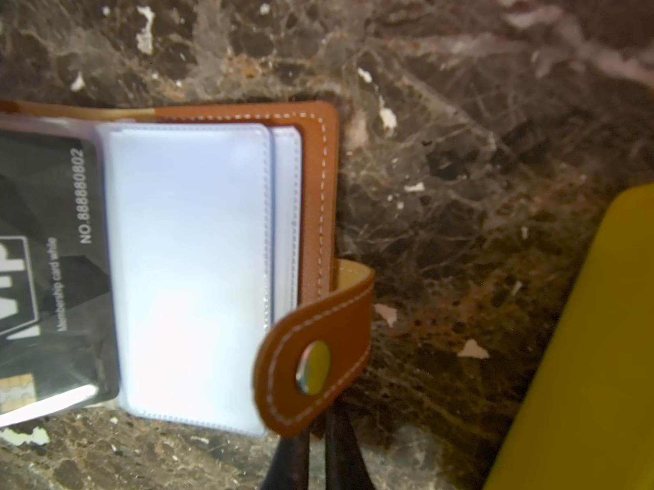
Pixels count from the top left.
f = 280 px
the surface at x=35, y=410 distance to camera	8.3 centimetres
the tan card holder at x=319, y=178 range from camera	7.9 centimetres
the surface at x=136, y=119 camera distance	8.7 centimetres
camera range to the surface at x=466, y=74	7.6 centimetres
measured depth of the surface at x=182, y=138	7.8 centimetres
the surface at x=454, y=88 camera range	7.7 centimetres
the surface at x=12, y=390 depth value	7.8 centimetres
